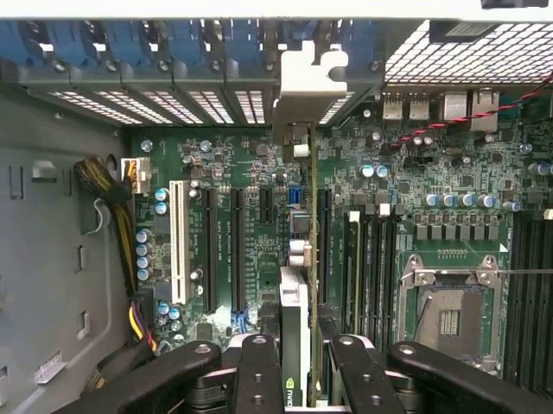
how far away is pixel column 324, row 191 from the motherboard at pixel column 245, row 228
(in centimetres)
6.2 cm
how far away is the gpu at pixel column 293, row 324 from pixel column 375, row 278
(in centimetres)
13.3 cm
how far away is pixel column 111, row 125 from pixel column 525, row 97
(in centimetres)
27.4 cm
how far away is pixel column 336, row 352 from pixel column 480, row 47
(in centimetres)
14.4 cm
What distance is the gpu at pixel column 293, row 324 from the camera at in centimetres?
13.0 cm
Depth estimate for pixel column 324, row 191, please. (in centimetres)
23.5 cm
